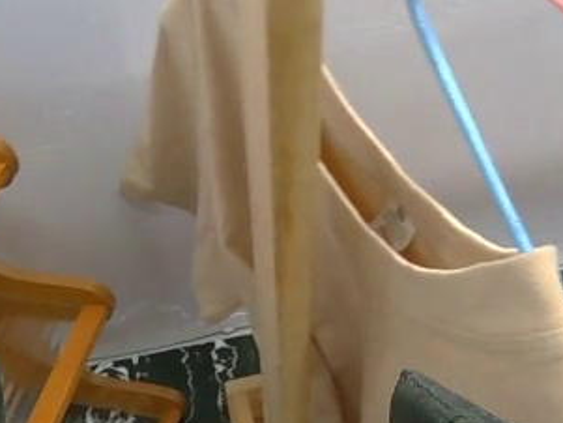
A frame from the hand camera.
(1) Tell me if the spot at pixel (28, 45) is farther away than the spot at pixel (464, 195).
Solution: No.
(2) What is the Euclidean distance between the spot at pixel (395, 289) and the spot at pixel (28, 45)? Use cm. Leave out the unit.
Solution: 34.8
(3) Between the spot at pixel (464, 195) and the spot at pixel (14, 332), what's the distance? Use cm. Leave out the unit.
Solution: 42.4
(4) Let me know the depth of the spot at pixel (49, 292). Use cm. Leave out the unit.
Solution: 54.7
(5) Work out which of the spot at pixel (14, 332) and the spot at pixel (395, 289) is closer to the camera.
Solution: spot at pixel (395, 289)
(6) is the camera less than 20 cm away from the spot at pixel (232, 176)
Solution: No.
(7) Taking depth into account, what's the distance between the spot at pixel (49, 292) and the spot at pixel (221, 40)? Use cm. Leave out the unit.
Solution: 25.3
